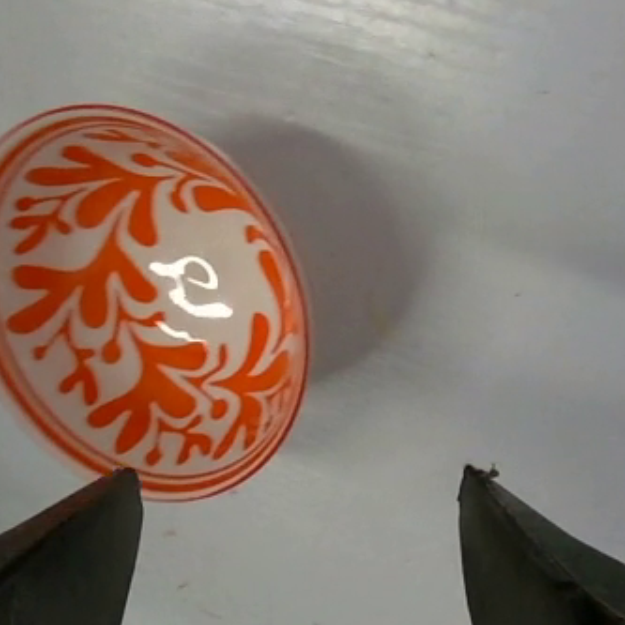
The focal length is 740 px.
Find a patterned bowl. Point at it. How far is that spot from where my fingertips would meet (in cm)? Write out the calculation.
Where the fingertips would meet: pixel (296, 489), depth ≈ 14.9 cm
Patterned bowl: pixel (143, 304), depth ≈ 25.3 cm
Forward = object depth - fingertip depth = 25.3 - 14.9 = 10.4 cm
Right of the fingertips ≈ -5.6 cm
Down from the fingertips ≈ -5.0 cm
Total distance = √(forward² + right² + down²) = √(10.4² + (-5.6)² + (-5.0)²) = 12.8 cm
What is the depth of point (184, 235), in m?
0.239
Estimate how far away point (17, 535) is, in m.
0.106
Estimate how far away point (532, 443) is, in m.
0.241
